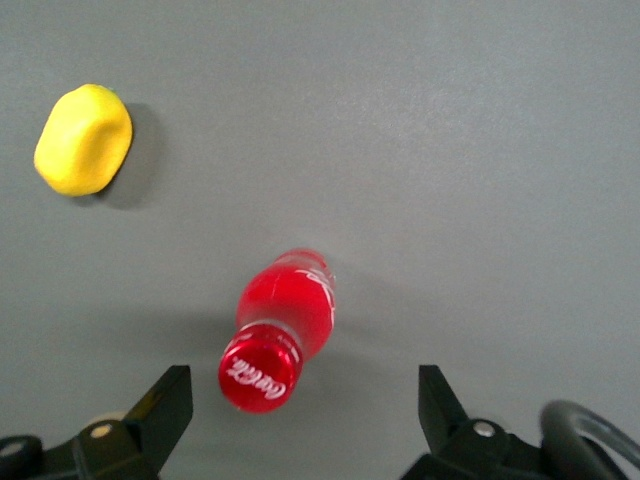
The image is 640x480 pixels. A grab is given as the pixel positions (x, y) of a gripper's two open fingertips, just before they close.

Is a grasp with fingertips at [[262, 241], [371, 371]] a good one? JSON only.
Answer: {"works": false, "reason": "slips"}

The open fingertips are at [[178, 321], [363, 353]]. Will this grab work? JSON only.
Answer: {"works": true}

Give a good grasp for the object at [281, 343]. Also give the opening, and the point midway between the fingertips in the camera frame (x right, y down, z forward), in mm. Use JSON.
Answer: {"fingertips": [[211, 320], [328, 364]], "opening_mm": 47, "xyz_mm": [-20, 39, 146]}

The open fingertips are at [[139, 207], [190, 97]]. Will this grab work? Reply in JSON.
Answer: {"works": false, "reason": "misses"}

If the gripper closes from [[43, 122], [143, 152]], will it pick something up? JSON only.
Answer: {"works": true}

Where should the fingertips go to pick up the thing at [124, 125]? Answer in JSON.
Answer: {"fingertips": [[65, 197], [116, 87]]}

